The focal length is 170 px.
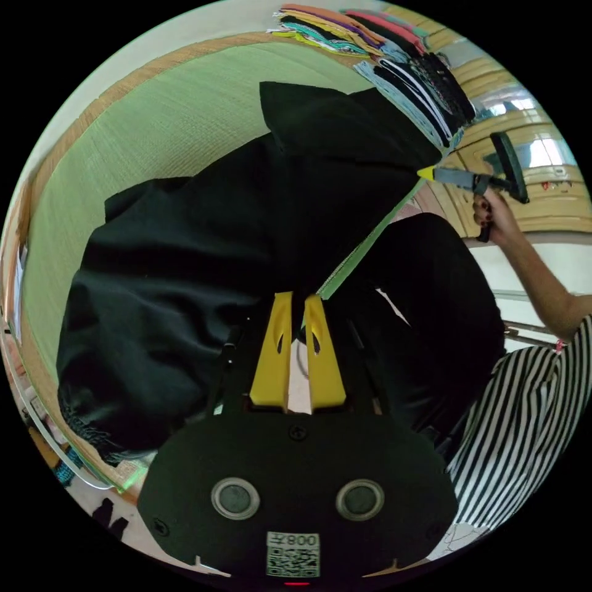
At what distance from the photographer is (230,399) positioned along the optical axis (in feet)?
0.20

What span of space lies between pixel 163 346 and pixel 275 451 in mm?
197

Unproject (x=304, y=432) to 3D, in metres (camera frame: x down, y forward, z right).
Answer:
(0.044, 0.048, 0.002)

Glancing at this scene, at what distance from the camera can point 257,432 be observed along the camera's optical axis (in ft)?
0.15

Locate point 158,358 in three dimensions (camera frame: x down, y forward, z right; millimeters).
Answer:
(69, 163, -170)

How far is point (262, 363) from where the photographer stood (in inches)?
3.00

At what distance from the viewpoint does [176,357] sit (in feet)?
0.56

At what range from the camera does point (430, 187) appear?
102.2 cm

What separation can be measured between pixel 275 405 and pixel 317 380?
2.1 centimetres

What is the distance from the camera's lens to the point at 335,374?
72 millimetres

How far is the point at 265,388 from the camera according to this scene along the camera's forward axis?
66mm

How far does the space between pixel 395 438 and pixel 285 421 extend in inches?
1.52

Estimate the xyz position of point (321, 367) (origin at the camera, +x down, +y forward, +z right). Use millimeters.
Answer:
(30, 75, 11)

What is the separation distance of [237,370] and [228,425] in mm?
28

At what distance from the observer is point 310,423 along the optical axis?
0.05m

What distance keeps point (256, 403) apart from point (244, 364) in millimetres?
20

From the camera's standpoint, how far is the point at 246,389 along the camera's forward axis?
0.07 metres
